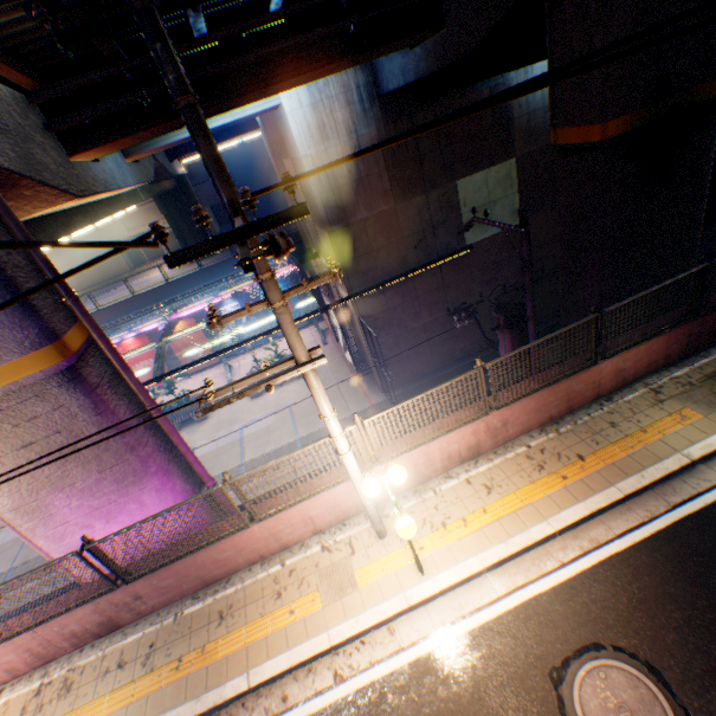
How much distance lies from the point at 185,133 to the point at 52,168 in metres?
7.17

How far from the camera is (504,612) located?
5927mm

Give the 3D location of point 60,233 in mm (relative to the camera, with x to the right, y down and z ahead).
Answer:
(-7638, -3200, 9531)

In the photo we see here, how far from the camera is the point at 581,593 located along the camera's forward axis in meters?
5.84

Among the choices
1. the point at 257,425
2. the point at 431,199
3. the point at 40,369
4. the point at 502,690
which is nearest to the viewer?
the point at 502,690

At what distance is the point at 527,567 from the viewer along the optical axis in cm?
633

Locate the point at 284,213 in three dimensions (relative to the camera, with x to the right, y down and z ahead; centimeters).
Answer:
(-52, -101, 263)

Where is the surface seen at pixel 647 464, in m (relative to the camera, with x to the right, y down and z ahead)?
(5.21, 1.91, 6.95)

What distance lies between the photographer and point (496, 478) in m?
7.59

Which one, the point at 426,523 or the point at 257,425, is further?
the point at 257,425

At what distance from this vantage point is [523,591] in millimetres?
6083

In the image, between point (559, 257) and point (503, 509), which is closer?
point (503, 509)

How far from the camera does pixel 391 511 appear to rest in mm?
7675

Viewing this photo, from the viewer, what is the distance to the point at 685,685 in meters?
4.78

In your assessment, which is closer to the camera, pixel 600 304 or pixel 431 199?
pixel 600 304

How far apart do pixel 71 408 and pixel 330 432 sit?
16.0ft

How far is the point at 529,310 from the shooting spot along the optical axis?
31.2 feet

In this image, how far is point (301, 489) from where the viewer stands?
701cm

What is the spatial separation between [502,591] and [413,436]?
279 centimetres

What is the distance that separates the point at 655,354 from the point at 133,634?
39.3 ft

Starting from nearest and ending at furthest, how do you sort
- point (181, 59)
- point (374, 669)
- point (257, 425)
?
1. point (374, 669)
2. point (181, 59)
3. point (257, 425)

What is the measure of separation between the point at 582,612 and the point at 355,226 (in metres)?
14.6

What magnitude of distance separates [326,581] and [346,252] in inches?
517
